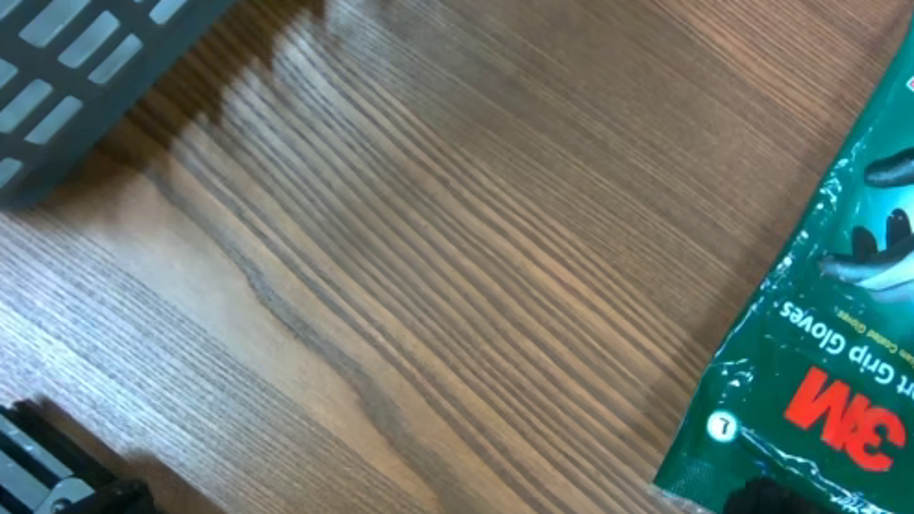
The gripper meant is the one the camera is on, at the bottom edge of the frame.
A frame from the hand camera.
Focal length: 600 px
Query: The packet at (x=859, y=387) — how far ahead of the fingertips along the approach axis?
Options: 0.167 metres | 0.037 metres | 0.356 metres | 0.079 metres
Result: 0.167 metres
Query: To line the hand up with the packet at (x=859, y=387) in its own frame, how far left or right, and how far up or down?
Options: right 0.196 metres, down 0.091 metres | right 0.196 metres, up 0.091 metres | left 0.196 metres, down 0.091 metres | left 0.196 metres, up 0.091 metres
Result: right 0.196 metres, down 0.091 metres
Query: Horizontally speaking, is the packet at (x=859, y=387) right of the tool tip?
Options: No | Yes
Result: Yes
